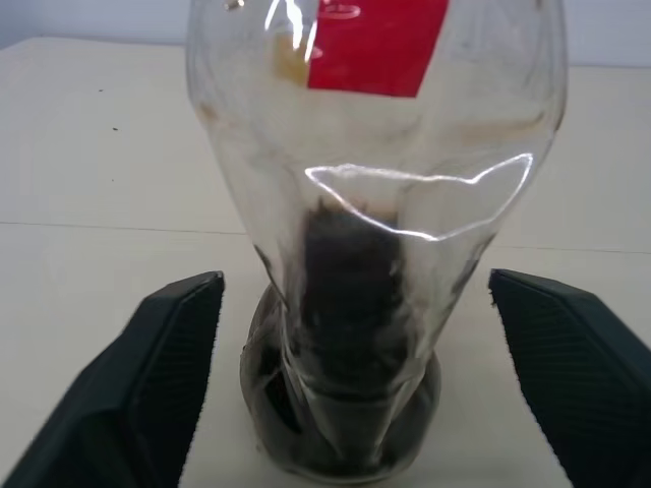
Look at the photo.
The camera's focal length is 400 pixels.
distance camera the spot at pixel (152, 341)
[A] 4.0 centimetres
[B] 6.5 centimetres

B

How far away from the viewer does the spot at pixel (387, 470) sit?
[A] 9.2 centimetres
[B] 16.6 centimetres
[C] 5.1 centimetres
[D] 2.8 centimetres

A

distance camera the spot at pixel (518, 278)
[A] 13.2 centimetres
[B] 9.0 centimetres

B

I want to know how far the spot at pixel (298, 395) is from the camera.
[A] 8.4 centimetres
[B] 2.2 centimetres
[C] 4.3 centimetres

A

The spot at pixel (539, 363) is how far from the camera?
[A] 13.5 centimetres
[B] 8.0 centimetres

B

Range to the spot at pixel (560, 308)?
[A] 7.4 centimetres
[B] 2.2 centimetres
[C] 13.5 centimetres
[D] 4.1 centimetres

A

how far is the spot at pixel (152, 341) from the spot at pixel (387, 470) in real life
[A] 3.6 centimetres
[B] 6.2 centimetres

B

depth from camera for the spot at pixel (350, 472)
[A] 9.0 centimetres
[B] 14.7 centimetres

A

